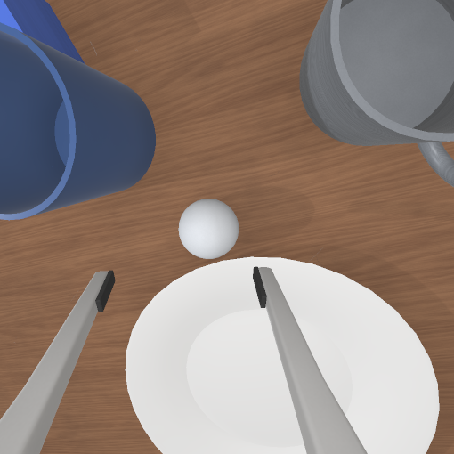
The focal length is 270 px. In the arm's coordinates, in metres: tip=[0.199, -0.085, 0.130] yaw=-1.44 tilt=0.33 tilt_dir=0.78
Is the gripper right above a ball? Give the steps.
Ball: at (208, 229)
Where the gripper would land: (199, 248)
Offset right in the picture ≈ 0.007 m
Offset up in the picture ≈ 0.013 m
Picture right, in the arm's axes = (cos(yaw), sin(yaw)) = (cos(-1.44), sin(-1.44)) = (0.130, -0.991)
Picture up, in the arm's axes = (-sin(yaw), cos(yaw)) = (0.991, 0.130)
Move = offset right * picture right + offset up * picture up = 0.007 * (0.130, -0.991) + 0.013 * (0.991, 0.130) = (0.014, -0.005) m
Goal = tip + move = (0.199, -0.085) + (0.014, -0.005) = (0.213, -0.090) m
Distance to move = sqrt(0.014^2 + (-0.005)^2) = 0.015 m
Lined up (within 0.02 m)? 0.015 < 0.02, so yes
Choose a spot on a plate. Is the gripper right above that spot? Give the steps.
Plate: at (237, 376)
Where the gripper would land: (199, 248)
Offset right in the picture ≈ 0.022 m
Offset up in the picture ≈ -0.131 m
Picture right, in the arm's axes = (cos(yaw), sin(yaw)) = (cos(-1.44), sin(-1.44)) = (0.130, -0.991)
Picture up, in the arm's axes = (-sin(yaw), cos(yaw)) = (0.991, 0.130)
Move = offset right * picture right + offset up * picture up = 0.022 * (0.130, -0.991) + (-0.131) * (0.991, 0.130) = (-0.127, -0.039) m
Goal = tip + move = (0.199, -0.085) + (-0.127, -0.039) = (0.072, -0.124) m
Distance to move = sqrt((-0.127)^2 + (-0.039)^2) = 0.133 m
Lined up (within 0.02 m)? 0.133 >= 0.02, so no
